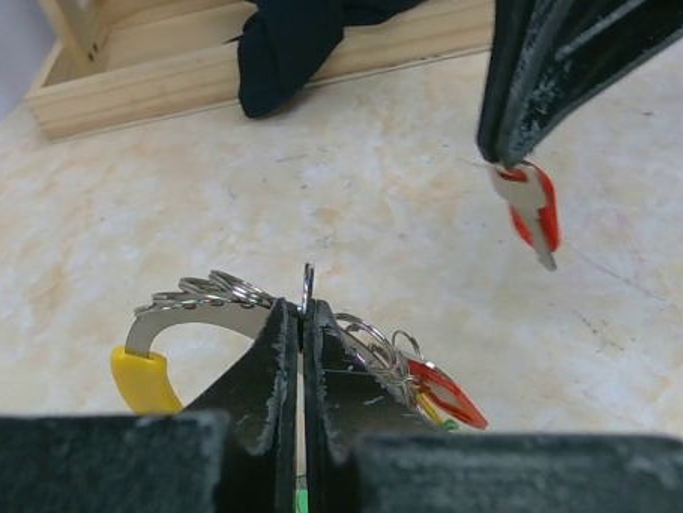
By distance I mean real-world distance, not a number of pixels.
(1) How far from the point at (308,131) is the point at (161,338)? Reply in plain English.
Solution: The estimated distance from the point at (308,131) to the point at (161,338) is 8.6 inches.
(2) How far from the point at (500,119) is the point at (671,197)? Reply in plain English.
Solution: The estimated distance from the point at (500,119) to the point at (671,197) is 9.2 inches.
(3) How far from the point at (281,84) is the point at (646,6)? Reply in plain English.
Solution: The estimated distance from the point at (281,84) to the point at (646,6) is 13.1 inches.
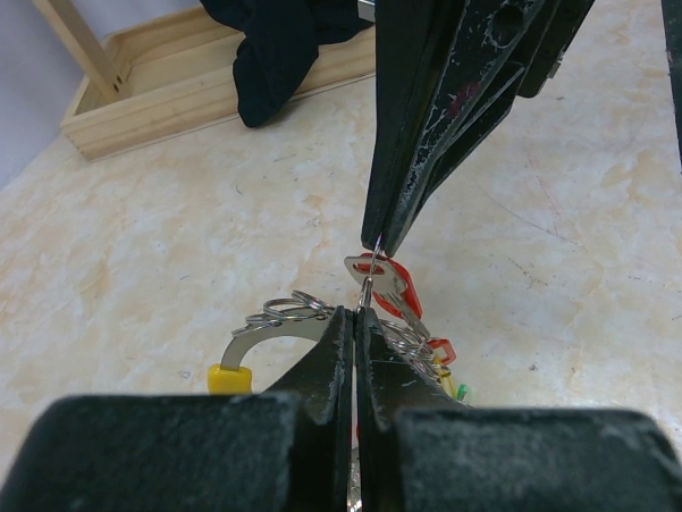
(4) How far from the point at (400,102) is the point at (80,168)? Reply in plain English.
Solution: The estimated distance from the point at (400,102) to the point at (80,168) is 20.7 inches.
(5) How far from the point at (491,158) is the point at (154,370)? Reply in plain English.
Solution: The estimated distance from the point at (491,158) to the point at (154,370) is 12.3 inches.
(6) How far from the point at (183,193) is the point at (574,301)? Reply in plain English.
Solution: The estimated distance from the point at (183,193) to the point at (574,301) is 14.3 inches.
